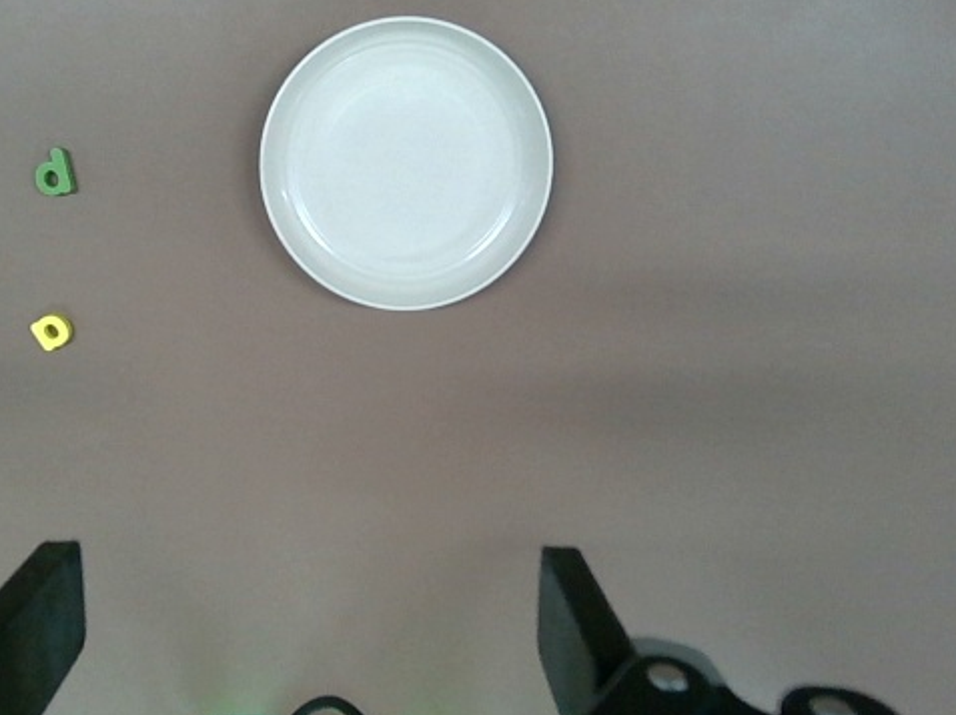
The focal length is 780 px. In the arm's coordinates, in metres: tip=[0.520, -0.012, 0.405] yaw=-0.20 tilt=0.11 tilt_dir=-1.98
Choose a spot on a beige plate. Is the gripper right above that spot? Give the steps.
Beige plate: pixel (407, 163)
Spot straight below the gripper: (361, 239)
Offset right in the image ≈ 0.033 m
Offset up in the image ≈ 0.054 m
Image right, in the arm's axes = (cos(yaw), sin(yaw)) = (cos(-0.20), sin(-0.20)) = (0.980, -0.199)
Image up, in the arm's axes = (-sin(yaw), cos(yaw)) = (0.199, 0.980)
Move = offset right × image right + offset up × image up = 0.033 × (0.980, -0.199) + 0.054 × (0.199, 0.980) = (0.043, 0.046) m
Goal = tip + move = (0.520, -0.012) + (0.043, 0.046) = (0.563, 0.034) m
Distance to move = √(0.043² + 0.046²) = 0.063 m
Lined up (within 0.02 m)? 0.063 ≥ 0.02, so no
